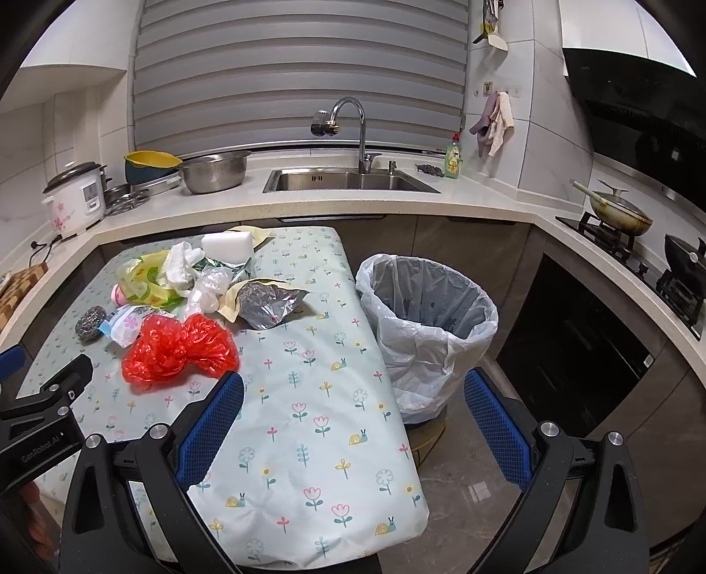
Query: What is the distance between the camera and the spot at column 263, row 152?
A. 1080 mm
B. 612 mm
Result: A
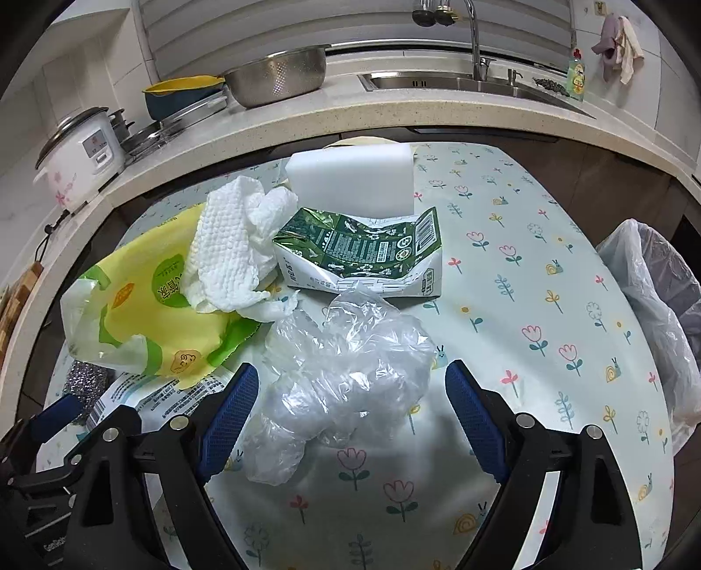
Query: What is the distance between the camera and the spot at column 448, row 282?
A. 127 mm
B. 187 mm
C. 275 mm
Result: B
